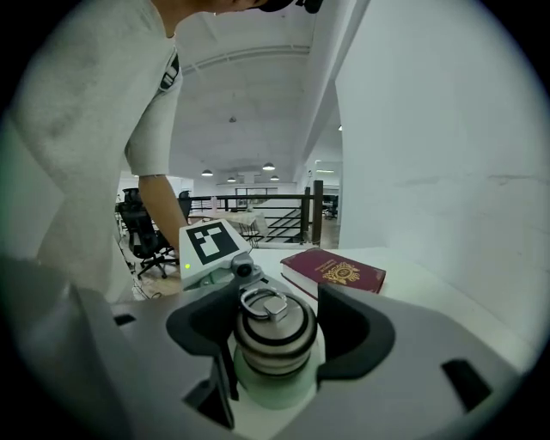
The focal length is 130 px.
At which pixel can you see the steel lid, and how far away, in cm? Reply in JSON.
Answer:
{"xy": [273, 310], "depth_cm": 6.6}

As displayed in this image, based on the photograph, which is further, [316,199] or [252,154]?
[252,154]

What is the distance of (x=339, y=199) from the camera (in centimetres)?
454.4

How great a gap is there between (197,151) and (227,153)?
1146 millimetres

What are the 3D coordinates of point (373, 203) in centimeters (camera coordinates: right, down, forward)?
(50.9, -9.7, 60.3)

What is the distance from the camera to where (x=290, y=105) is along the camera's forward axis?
2.538 m

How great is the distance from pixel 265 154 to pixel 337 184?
2954mm

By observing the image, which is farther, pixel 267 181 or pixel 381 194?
pixel 267 181

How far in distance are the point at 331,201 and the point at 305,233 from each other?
274.8 centimetres

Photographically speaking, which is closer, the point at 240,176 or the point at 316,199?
the point at 316,199

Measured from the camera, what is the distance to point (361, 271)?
253 mm

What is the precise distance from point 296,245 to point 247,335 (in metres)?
2.446

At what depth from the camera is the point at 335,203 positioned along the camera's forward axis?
4.702 meters

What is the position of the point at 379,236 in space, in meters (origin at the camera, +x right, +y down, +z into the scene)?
(0.502, 0.077, 0.549)

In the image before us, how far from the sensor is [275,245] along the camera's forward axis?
2.490m

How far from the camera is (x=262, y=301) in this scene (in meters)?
0.079

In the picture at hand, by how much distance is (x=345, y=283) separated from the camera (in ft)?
0.732

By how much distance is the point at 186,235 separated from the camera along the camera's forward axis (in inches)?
5.51
